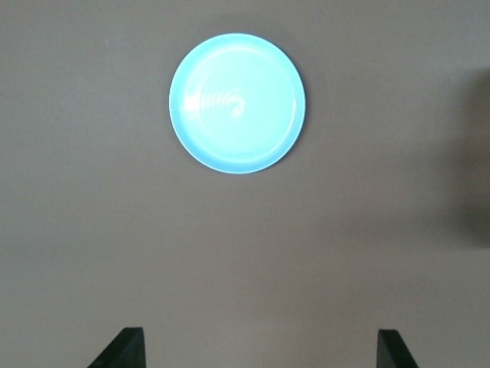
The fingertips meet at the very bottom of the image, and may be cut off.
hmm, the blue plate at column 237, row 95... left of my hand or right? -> Left
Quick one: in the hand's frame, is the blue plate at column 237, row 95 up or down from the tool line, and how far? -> Up: 17.5 cm
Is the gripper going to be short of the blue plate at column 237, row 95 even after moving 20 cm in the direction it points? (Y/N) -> Y
